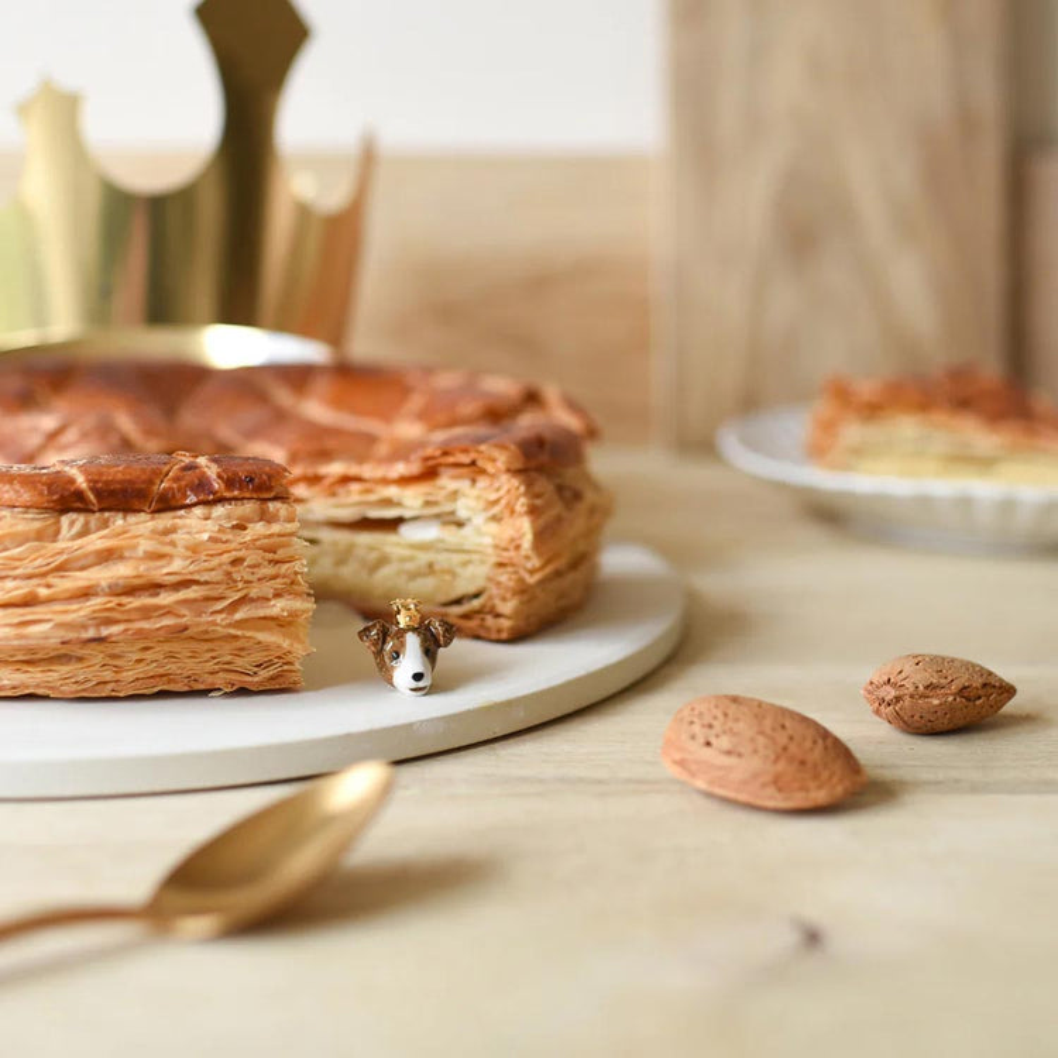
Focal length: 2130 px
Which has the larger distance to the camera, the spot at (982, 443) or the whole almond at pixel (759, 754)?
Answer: The spot at (982, 443)
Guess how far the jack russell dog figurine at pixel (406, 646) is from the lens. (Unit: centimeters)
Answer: 40.0 centimeters
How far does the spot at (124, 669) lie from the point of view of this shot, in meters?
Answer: 0.396 meters
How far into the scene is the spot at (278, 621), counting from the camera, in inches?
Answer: 15.8 inches
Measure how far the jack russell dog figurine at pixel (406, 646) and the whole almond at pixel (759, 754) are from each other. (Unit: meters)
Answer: 0.075 meters
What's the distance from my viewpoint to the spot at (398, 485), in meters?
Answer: 0.454 meters
